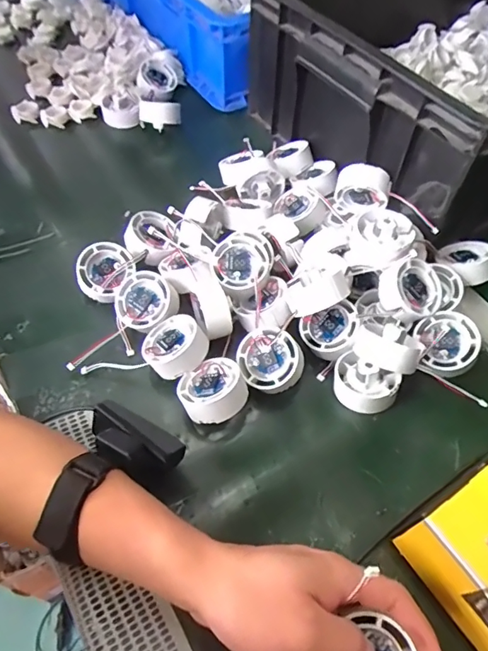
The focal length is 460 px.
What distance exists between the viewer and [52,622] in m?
0.93

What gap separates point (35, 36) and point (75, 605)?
2.864 feet

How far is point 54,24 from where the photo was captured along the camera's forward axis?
810 mm

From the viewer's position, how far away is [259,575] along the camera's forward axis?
255mm

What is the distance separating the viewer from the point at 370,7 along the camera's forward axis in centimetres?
62.5

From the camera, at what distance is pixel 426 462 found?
1.250 feet

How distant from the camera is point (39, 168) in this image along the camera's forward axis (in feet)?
2.27

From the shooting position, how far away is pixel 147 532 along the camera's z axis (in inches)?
10.63

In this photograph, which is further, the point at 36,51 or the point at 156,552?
the point at 36,51

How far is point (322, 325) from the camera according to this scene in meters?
0.42

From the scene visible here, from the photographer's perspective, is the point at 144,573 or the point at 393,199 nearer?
the point at 144,573

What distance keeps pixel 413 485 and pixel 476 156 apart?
27.2 cm

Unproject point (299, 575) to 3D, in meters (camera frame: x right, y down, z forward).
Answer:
(0.030, 0.137, 0.254)

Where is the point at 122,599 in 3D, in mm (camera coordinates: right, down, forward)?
(-80, 180, 304)

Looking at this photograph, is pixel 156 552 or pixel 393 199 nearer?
pixel 156 552

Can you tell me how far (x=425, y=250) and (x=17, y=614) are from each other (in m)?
1.02

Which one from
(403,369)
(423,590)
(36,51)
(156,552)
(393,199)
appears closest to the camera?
(156,552)

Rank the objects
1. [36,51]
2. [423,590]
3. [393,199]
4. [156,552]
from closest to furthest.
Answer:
[156,552] < [423,590] < [393,199] < [36,51]

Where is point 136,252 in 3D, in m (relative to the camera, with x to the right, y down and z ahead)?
(-0.109, -0.074, 0.473)

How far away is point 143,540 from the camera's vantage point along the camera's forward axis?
26.7cm

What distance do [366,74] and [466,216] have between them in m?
0.17

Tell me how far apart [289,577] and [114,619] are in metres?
0.13

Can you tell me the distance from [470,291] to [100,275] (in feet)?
1.20
